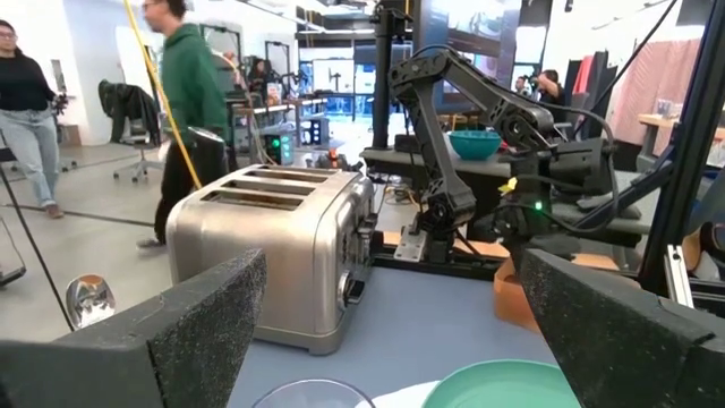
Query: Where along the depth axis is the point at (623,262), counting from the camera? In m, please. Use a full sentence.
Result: Seen from the camera, the point at (623,262) lies at a depth of 0.784 metres.
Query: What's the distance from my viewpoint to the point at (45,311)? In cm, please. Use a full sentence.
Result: In camera coordinates, the point at (45,311) has a depth of 212.5 centimetres.
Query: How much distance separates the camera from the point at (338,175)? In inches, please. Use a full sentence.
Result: Measured from the camera, the point at (338,175) is 25.0 inches away.
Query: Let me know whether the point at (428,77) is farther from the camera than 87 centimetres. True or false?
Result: false
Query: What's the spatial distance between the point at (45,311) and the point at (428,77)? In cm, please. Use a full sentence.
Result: In the real scene, the point at (45,311) and the point at (428,77) are separated by 261.5 centimetres, point to point.
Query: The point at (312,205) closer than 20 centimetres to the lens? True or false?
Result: false
